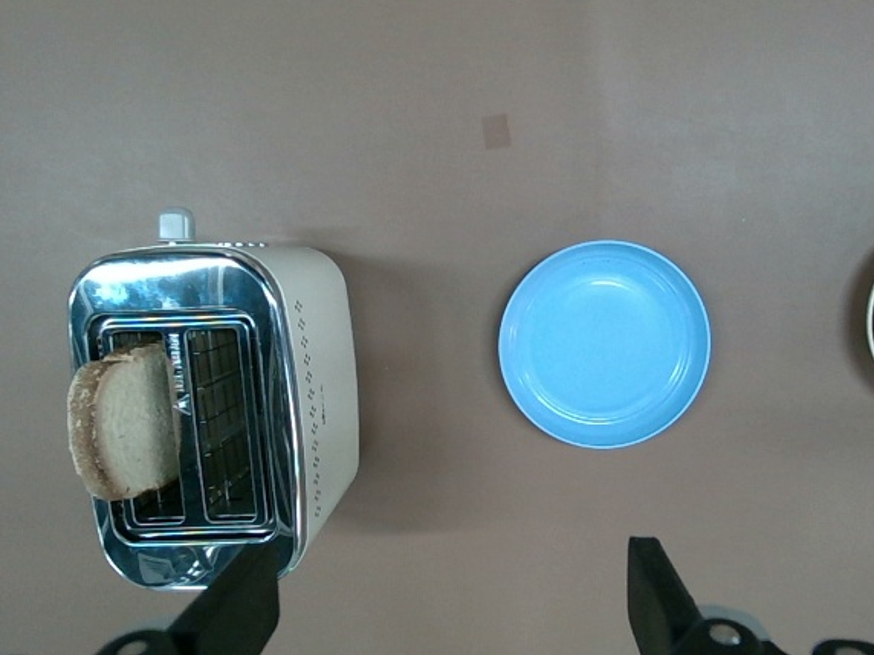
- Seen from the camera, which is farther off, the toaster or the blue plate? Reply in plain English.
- It would be the blue plate.
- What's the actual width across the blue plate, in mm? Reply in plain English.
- Probably around 202 mm.
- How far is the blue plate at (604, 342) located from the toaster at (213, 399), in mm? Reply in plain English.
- ~344 mm
